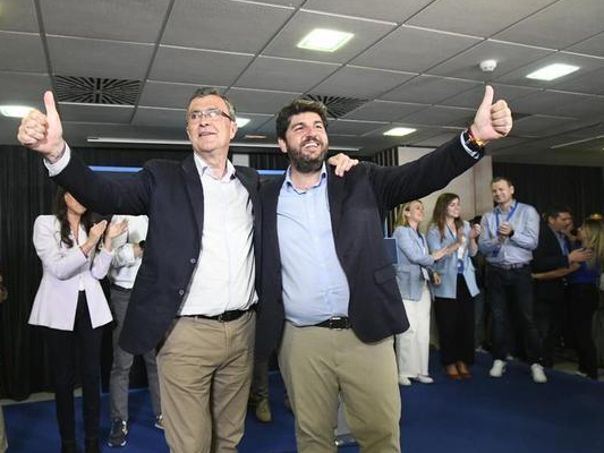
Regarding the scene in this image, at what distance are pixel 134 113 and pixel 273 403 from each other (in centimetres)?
290

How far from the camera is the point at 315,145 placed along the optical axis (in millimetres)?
1737

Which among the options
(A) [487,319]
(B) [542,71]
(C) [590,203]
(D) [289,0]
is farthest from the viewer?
(C) [590,203]

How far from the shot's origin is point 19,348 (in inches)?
181

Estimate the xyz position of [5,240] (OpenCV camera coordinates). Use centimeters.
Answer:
(-321, 15, 494)

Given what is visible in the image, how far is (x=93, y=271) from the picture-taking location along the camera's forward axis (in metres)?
2.60

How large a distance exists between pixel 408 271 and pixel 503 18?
6.40 feet

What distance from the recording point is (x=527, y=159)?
8.52 metres

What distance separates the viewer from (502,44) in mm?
3491

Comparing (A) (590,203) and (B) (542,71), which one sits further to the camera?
(A) (590,203)

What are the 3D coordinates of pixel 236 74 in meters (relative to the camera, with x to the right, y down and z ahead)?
(-0.51, -1.15, 3.67)

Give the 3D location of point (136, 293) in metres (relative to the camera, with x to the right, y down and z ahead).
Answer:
(-0.55, 0.23, 1.56)

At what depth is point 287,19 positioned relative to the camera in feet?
9.43

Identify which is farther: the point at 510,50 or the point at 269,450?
the point at 510,50

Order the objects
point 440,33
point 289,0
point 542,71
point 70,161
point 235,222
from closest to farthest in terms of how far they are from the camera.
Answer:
point 70,161 < point 235,222 < point 289,0 < point 440,33 < point 542,71

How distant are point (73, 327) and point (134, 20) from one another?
1.76 metres

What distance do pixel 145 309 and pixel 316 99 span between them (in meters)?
3.22

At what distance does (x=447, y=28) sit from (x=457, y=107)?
6.14 ft

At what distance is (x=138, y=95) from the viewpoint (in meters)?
3.98

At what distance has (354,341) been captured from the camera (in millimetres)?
1717

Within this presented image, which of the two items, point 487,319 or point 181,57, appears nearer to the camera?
point 181,57

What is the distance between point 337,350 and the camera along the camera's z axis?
1724 mm

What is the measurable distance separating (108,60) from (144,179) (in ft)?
6.73
